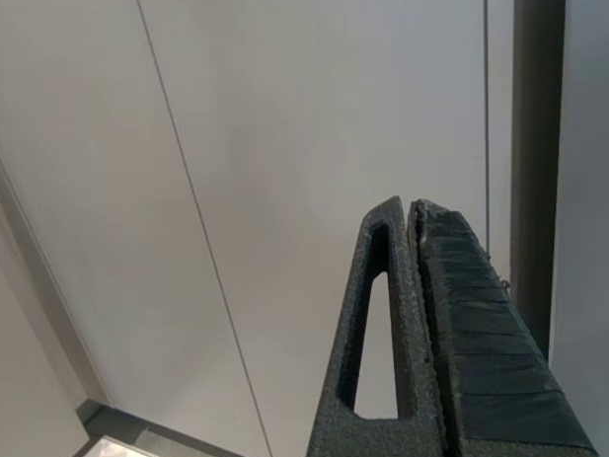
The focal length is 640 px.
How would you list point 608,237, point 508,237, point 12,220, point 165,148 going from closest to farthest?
point 608,237 → point 508,237 → point 165,148 → point 12,220

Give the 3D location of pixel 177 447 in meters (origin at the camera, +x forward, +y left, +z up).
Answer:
(0.985, 0.200, -0.345)

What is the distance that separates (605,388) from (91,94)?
0.54 m

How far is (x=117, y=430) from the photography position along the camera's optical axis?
102.5 centimetres

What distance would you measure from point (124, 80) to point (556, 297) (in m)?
0.44

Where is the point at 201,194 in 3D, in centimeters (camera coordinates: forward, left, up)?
(64.3, 10.4, 3.2)

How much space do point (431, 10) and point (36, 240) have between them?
2.023 ft

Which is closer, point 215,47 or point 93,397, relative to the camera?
point 215,47

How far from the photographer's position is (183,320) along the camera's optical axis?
774 mm

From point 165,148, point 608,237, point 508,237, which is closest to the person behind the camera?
point 608,237

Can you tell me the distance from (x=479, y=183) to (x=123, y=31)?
345mm

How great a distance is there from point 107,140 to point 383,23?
1.125 ft

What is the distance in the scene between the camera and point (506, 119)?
45.1 centimetres

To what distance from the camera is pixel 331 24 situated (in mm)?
478

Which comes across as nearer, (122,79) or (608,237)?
(608,237)

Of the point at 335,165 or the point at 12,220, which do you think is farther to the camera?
the point at 12,220

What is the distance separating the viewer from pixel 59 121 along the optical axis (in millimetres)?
692

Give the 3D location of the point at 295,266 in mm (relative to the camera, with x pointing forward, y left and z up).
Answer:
(631, 9, -39)

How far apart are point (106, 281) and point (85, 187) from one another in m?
0.14

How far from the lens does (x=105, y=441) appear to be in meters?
1.02

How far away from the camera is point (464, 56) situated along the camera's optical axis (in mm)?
440

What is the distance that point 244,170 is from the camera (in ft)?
1.96

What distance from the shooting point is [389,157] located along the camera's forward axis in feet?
1.68
